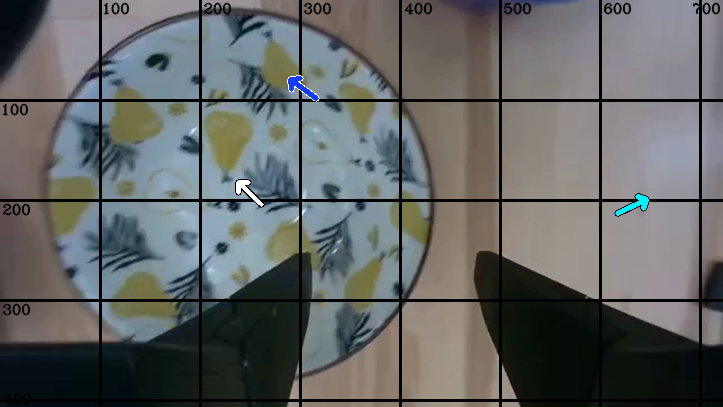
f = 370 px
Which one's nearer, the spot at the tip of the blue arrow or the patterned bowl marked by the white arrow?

spot at the tip of the blue arrow

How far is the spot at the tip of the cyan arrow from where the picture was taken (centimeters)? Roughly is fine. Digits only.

18

